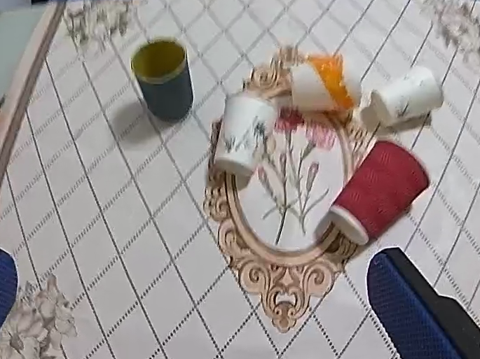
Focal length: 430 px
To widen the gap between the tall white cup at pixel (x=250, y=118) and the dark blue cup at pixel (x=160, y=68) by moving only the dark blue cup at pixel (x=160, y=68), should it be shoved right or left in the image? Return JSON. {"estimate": "left"}
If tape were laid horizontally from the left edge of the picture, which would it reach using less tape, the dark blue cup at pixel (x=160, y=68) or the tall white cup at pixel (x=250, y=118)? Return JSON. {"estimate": "the dark blue cup"}
